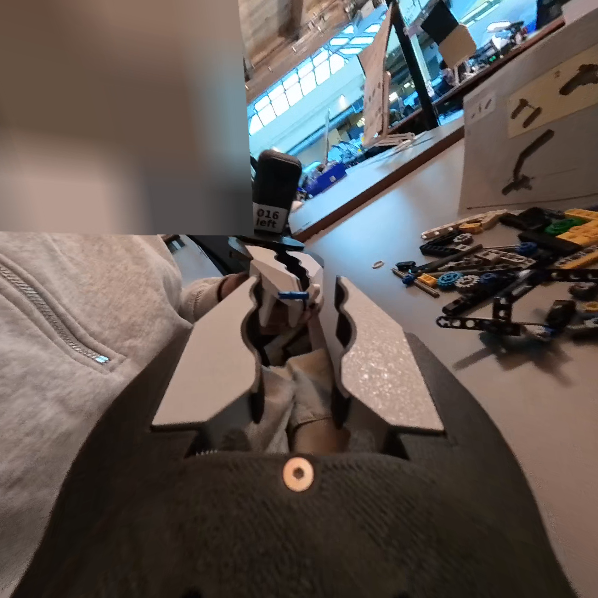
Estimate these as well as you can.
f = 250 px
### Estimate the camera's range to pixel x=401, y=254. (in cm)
34.2 cm

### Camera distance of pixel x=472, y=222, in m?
0.295 m

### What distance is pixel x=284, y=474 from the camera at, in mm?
50 mm

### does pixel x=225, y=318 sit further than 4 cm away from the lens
Yep

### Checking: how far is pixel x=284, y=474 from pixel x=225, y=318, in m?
0.061 m

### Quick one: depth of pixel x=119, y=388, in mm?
162 mm

